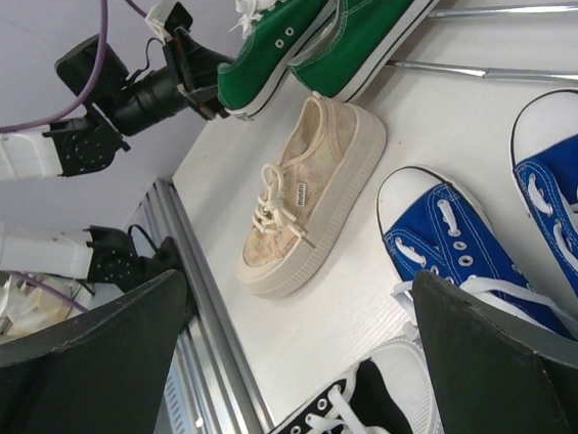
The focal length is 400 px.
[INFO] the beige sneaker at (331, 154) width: 10.1 centimetres.
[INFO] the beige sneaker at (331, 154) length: 23.5 centimetres.
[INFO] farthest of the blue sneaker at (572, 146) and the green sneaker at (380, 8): The green sneaker.
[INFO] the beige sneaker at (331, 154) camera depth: 41.6 centimetres.
